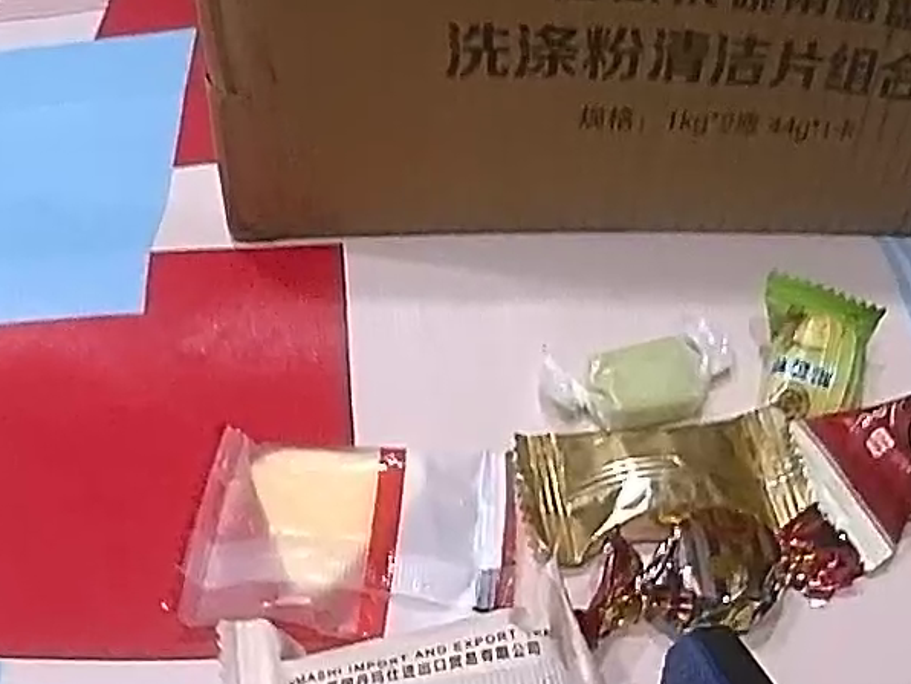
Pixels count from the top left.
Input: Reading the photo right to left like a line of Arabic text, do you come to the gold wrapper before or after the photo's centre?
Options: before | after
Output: before
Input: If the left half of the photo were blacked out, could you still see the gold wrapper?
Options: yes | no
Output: yes
